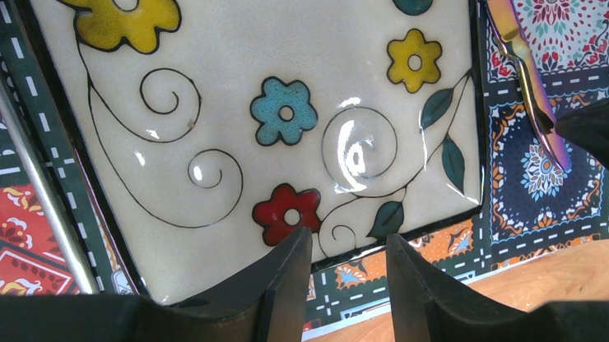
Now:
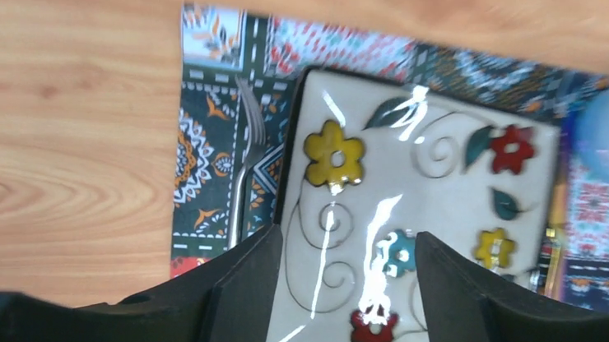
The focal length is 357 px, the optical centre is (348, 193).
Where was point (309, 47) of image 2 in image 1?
out of view
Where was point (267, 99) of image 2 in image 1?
out of view
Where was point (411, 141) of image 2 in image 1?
out of view
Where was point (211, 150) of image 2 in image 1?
out of view
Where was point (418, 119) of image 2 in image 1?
out of view
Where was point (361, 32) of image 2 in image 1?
out of view
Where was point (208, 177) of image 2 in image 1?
out of view
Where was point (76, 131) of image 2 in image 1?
out of view
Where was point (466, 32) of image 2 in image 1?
out of view
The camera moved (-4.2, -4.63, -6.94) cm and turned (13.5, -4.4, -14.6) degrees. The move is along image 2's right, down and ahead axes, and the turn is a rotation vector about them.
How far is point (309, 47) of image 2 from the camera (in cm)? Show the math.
Same point in image 1: out of view, so can't triangulate
Depth by eye ≈ 24.4 cm
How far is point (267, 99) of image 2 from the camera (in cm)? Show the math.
Same point in image 1: out of view, so can't triangulate
Depth by eye ≈ 24.8 cm
